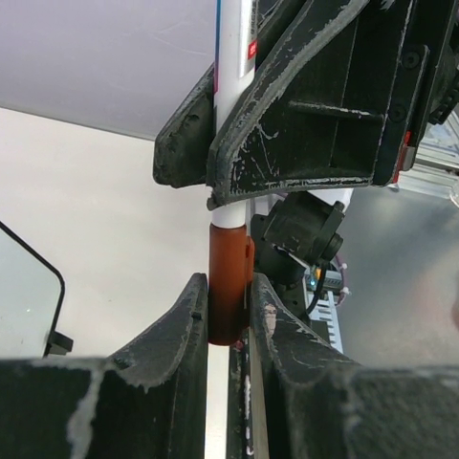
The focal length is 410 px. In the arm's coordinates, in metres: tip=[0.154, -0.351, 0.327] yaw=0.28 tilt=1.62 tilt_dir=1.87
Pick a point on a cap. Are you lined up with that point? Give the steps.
Cap: at (229, 259)
Going straight down, the gripper lands at: (229, 282)
Error right in the picture ≈ -0.006 m
Error up in the picture ≈ -0.012 m (measured in the arm's xy plane; from this camera angle, the point appears above the landing spot)
Picture right, in the arm's axes = (cos(yaw), sin(yaw)) = (cos(0.28), sin(0.28)) = (0.961, 0.276)
Picture up, in the arm's axes = (-sin(yaw), cos(yaw)) = (-0.276, 0.961)
Move = error right × picture right + error up × picture up = -0.006 × (0.961, 0.276) + (-0.012) × (-0.276, 0.961) = (-0.002, -0.013) m
Target = tip + move = (0.154, -0.351) + (-0.002, -0.013) = (0.152, -0.364) m
Distance to move = √((-0.002)² + (-0.013)²) = 0.013 m
Lined up (within 0.02 m)? 0.013 < 0.02, so yes
